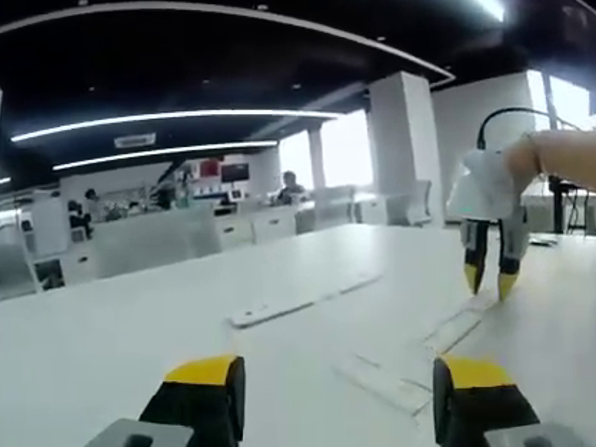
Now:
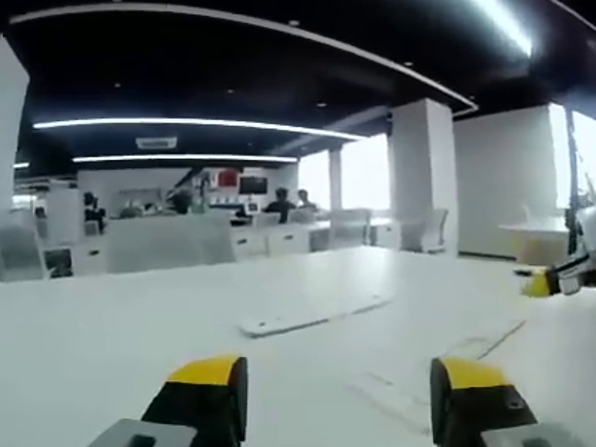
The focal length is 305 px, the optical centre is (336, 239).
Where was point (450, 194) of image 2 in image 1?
[433, 165]
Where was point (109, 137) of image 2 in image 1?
[87, 141]
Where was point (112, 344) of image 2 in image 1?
[106, 351]
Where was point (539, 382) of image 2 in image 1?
[531, 353]
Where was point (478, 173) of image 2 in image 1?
[459, 143]
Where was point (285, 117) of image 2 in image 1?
[262, 102]
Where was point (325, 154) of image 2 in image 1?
[304, 135]
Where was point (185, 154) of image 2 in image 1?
[164, 149]
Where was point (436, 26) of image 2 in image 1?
[408, 0]
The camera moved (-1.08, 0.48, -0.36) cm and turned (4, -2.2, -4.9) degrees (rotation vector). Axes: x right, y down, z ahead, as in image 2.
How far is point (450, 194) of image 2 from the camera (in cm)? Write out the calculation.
Same point in image 1: (433, 165)
Lens distortion: too large to triangulate
Depth by eye: about 470.5 cm
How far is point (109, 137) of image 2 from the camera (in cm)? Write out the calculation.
Same point in image 1: (87, 141)
Lens distortion: too large to triangulate
Depth by eye: about 444.1 cm
